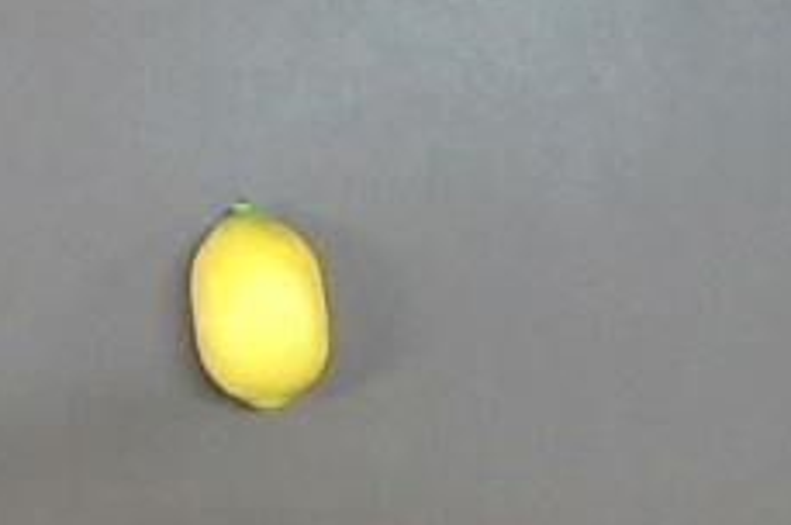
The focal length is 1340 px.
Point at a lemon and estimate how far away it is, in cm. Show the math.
Location: (250, 284)
Edges: (259, 212), (259, 405)
Apparent size = 405 − 212 = 193 px
Actual size ≈ 8.7 cm
Depth = focal length × actual size ÷ apparent size = 1340 × 8.7 ÷ 193 = 60.4 cm
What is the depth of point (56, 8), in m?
0.62
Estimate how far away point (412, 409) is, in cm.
64.5
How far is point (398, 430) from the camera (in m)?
0.65
